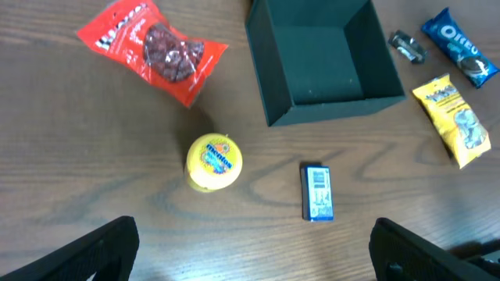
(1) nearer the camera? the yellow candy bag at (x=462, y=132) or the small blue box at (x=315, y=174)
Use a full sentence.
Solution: Looking at the yellow candy bag at (x=462, y=132) and the small blue box at (x=315, y=174), what sits nearer the lens is the small blue box.
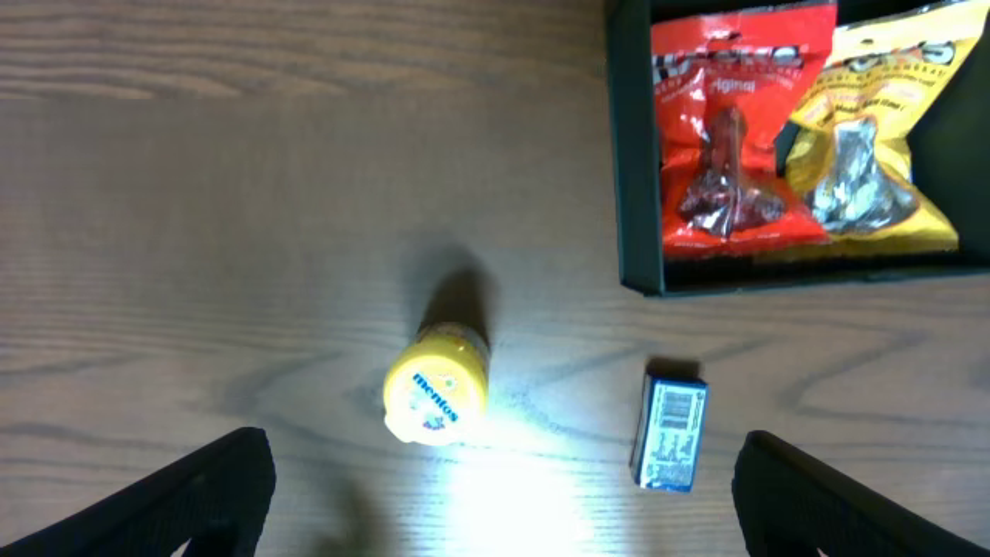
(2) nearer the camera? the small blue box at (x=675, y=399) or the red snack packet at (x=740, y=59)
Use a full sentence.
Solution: Looking at the small blue box at (x=675, y=399) and the red snack packet at (x=740, y=59), what sits nearer the lens is the red snack packet.
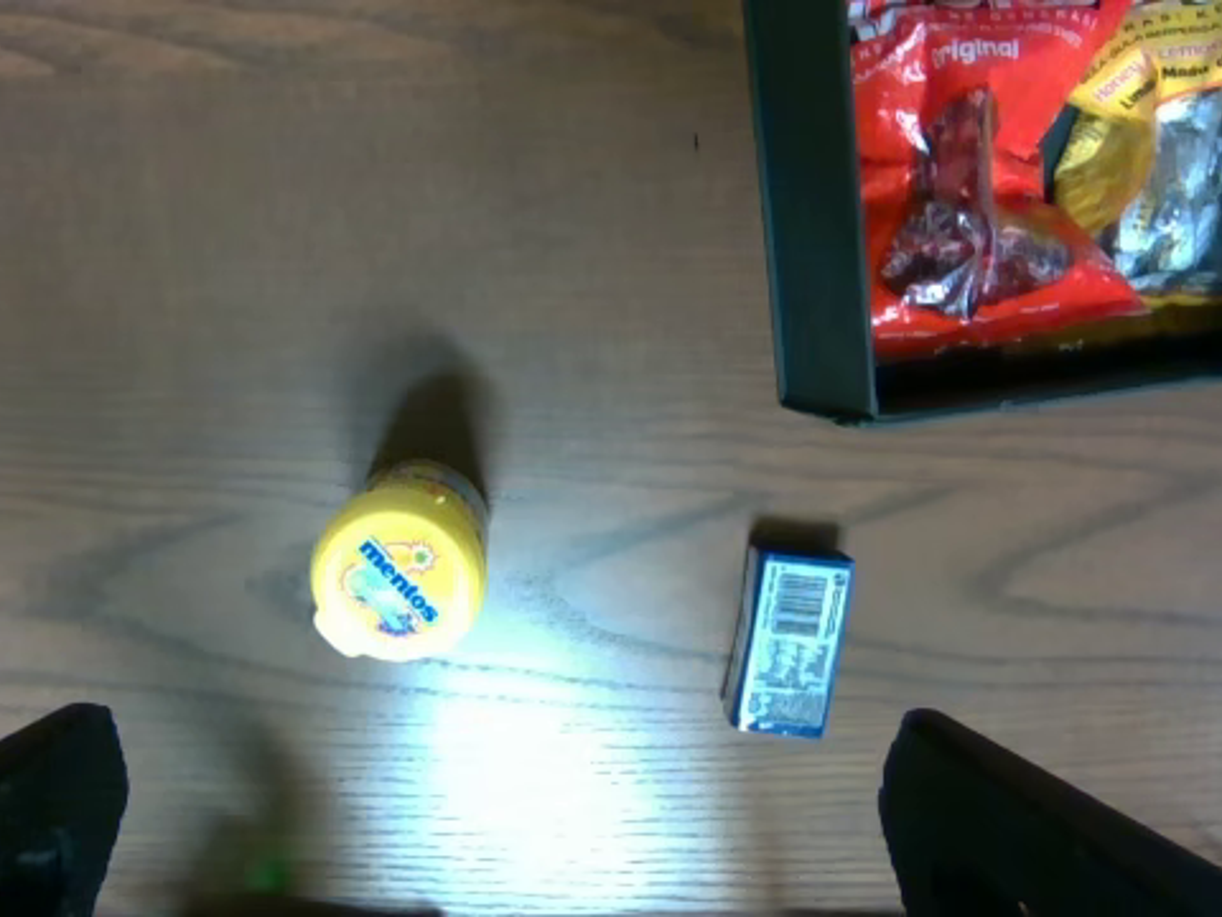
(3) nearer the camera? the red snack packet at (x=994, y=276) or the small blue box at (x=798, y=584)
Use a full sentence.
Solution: Looking at the red snack packet at (x=994, y=276) and the small blue box at (x=798, y=584), what sits nearer the lens is the red snack packet.
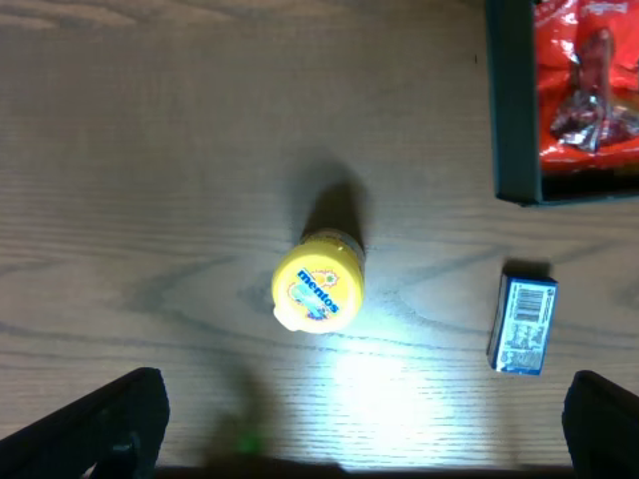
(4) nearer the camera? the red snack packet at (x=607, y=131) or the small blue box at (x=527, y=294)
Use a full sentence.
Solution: Looking at the red snack packet at (x=607, y=131) and the small blue box at (x=527, y=294), what sits nearer the lens is the red snack packet.
